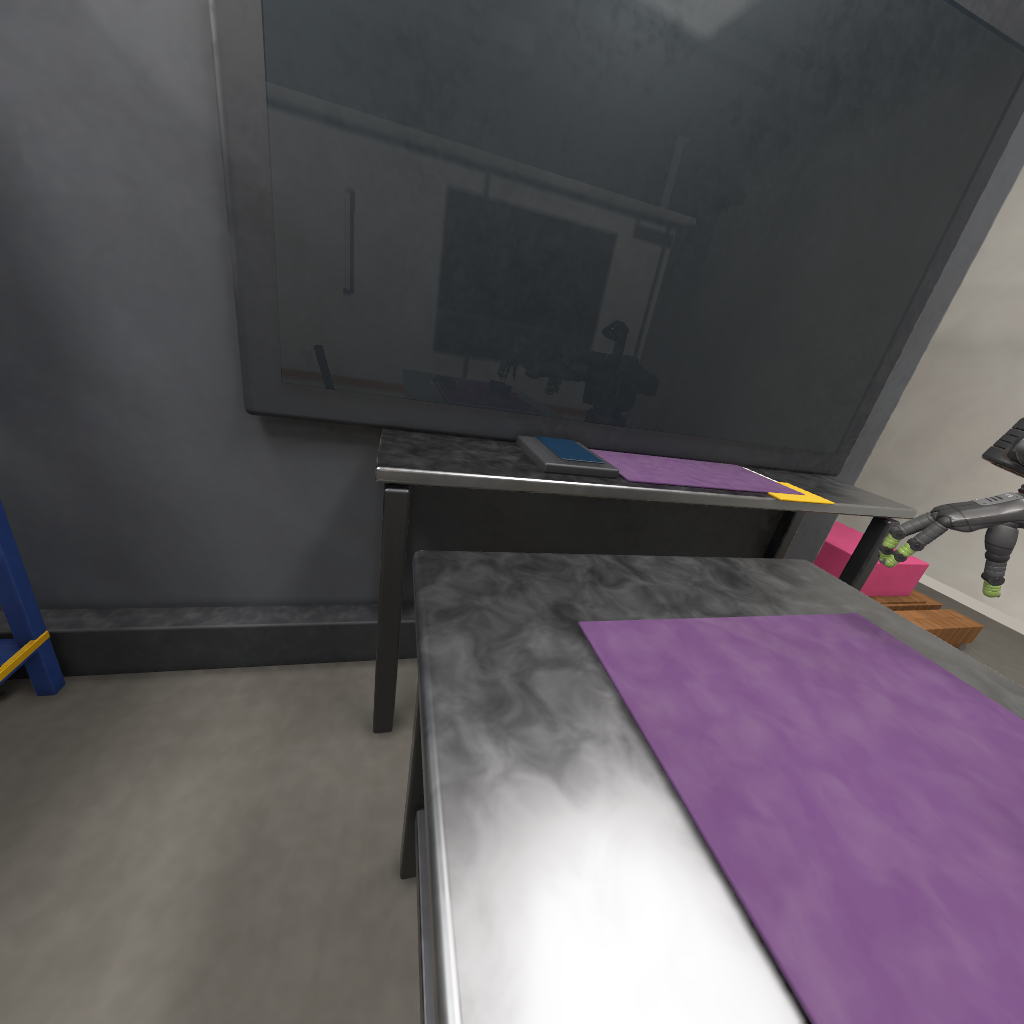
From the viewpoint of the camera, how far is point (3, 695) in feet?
3.73

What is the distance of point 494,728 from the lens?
1.224 ft

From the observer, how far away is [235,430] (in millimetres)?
1138

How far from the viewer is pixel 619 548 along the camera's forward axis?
5.446ft

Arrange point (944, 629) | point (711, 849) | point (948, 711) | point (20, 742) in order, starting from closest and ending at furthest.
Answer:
1. point (711, 849)
2. point (948, 711)
3. point (20, 742)
4. point (944, 629)

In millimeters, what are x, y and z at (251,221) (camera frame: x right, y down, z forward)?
(-588, -656, 909)

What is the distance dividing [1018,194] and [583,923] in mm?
5026

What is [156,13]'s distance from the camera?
2.618ft

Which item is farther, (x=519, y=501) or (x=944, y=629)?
(x=944, y=629)

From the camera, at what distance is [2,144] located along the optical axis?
820 mm

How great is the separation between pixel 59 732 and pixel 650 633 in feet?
5.09

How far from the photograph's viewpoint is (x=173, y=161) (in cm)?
88.9

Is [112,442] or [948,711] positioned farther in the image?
[112,442]

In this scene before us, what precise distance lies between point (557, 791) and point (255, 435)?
121.8cm

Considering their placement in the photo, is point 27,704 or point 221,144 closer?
point 221,144

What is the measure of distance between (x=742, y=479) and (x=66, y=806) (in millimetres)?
1996

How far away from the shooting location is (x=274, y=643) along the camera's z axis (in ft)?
4.39

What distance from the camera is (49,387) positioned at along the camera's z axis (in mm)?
999

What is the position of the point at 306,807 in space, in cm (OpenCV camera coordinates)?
(-51.6, 74.2, 101.0)

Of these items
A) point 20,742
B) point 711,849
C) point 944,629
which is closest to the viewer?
point 711,849

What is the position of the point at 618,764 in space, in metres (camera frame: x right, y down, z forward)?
(0.095, 0.226, 0.361)

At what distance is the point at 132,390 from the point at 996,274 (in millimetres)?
5069

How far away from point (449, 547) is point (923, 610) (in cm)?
265.7
